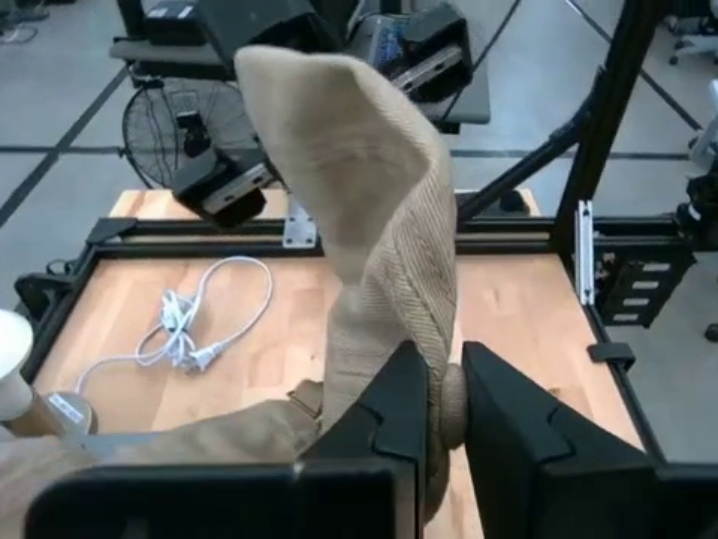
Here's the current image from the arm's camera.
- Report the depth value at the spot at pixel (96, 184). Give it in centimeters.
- Depth: 241.7cm.
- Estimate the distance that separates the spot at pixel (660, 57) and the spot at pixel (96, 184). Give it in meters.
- Best guess: 3.907m.
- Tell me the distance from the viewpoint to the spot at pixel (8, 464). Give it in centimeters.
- It's about 29.7cm away.
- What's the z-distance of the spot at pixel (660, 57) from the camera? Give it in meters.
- Estimated at 3.511m.
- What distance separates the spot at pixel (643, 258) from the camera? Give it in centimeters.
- Close to 76.9cm.
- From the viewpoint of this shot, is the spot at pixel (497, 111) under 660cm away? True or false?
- true
